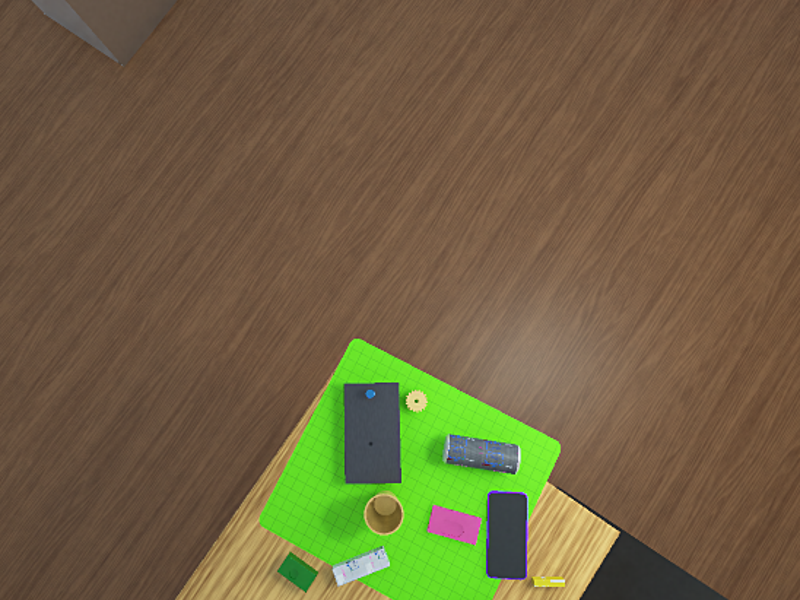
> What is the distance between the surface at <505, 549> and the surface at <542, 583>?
Approx. 8 centimeters
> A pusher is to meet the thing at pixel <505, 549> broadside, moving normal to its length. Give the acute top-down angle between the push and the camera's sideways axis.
Approx. 3 degrees
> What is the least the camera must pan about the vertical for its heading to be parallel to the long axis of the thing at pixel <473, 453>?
Approx. 81 degrees
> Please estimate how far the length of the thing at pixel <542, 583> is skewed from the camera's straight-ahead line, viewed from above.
Approx. 90 degrees
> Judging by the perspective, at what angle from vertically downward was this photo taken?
Approx. 8 degrees
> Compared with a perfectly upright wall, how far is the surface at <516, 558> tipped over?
Approx. 90 degrees
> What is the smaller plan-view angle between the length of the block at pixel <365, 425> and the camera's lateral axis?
Approx. 89 degrees
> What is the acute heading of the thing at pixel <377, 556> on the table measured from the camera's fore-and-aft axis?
Approx. 69 degrees
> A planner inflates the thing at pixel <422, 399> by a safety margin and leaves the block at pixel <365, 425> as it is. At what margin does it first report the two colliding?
Approx. 1 centimeter
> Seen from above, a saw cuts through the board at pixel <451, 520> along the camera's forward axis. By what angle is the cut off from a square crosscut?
Approx. 14 degrees
